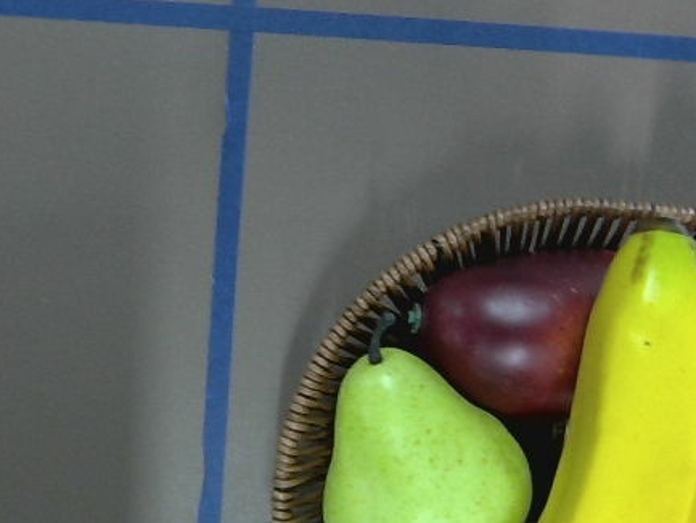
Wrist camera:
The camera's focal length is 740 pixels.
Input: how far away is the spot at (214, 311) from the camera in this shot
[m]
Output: 0.31 m
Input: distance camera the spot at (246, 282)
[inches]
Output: 12 in
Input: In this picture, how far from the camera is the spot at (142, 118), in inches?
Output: 12 in
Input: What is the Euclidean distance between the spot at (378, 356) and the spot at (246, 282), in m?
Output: 0.08 m
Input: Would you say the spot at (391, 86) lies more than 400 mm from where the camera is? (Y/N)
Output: N
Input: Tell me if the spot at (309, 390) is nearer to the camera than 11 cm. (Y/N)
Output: N
